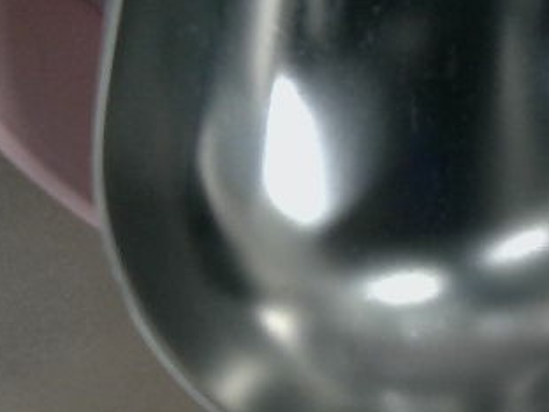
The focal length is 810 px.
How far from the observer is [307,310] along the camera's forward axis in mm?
121

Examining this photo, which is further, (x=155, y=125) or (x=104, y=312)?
(x=104, y=312)

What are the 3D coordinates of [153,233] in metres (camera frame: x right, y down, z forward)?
(-0.018, 0.004, 0.125)

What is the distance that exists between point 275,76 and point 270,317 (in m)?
0.038

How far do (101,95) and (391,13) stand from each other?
47mm

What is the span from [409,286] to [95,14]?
90 millimetres

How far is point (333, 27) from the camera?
0.425ft

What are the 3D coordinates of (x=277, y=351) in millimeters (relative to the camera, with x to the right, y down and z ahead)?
(0, 21, 120)

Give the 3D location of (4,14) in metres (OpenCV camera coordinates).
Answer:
(-0.048, -0.034, 0.153)

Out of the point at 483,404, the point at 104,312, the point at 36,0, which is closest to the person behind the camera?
the point at 483,404

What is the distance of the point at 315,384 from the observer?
0.386 feet

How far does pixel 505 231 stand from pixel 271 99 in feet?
0.136

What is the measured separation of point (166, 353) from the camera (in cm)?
12.2

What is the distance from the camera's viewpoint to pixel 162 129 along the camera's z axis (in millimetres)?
127

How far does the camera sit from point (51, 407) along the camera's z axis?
11.38 inches

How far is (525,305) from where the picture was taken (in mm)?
118

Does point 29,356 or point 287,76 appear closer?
point 287,76

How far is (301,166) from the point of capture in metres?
0.126

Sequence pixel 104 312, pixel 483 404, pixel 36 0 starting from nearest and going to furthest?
pixel 483 404 → pixel 36 0 → pixel 104 312

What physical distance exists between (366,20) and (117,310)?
6.62 inches

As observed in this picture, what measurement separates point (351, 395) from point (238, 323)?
0.065 ft

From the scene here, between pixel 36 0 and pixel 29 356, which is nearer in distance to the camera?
pixel 36 0

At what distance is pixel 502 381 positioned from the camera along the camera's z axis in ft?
0.376
